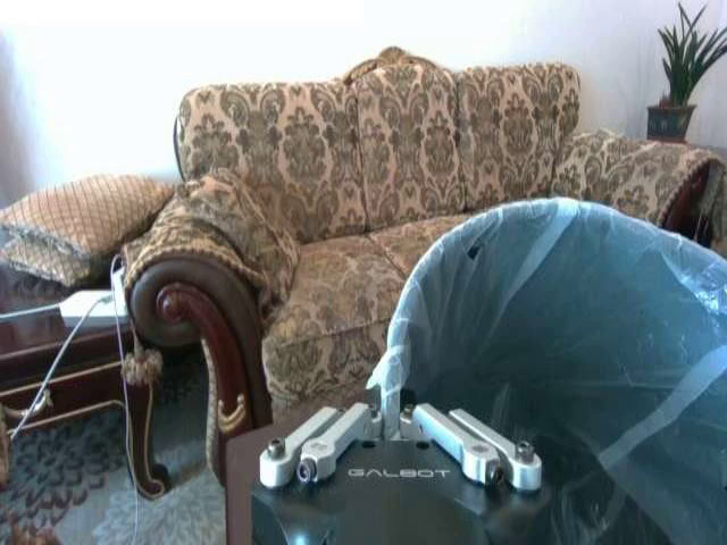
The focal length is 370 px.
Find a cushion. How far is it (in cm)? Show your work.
Position in the image: (80, 216)
Endpoints: (74, 182), (100, 272)
Size in pixels = √((100 - 74)² + (272 - 182)²) = 94 px
Actual size ≈ 34.1 cm
Distance from the camera = focal length × actual size / size in pixels = 370 × 34.1 / 94 = 134.2 cm
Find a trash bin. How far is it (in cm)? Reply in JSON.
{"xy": [568, 375], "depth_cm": 26.7}
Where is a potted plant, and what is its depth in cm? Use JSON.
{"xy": [687, 68], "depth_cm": 235.1}
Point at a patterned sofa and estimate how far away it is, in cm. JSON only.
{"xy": [375, 182], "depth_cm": 175.0}
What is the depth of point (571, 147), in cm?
201.2
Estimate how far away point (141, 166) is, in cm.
170.2
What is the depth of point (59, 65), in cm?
152.4
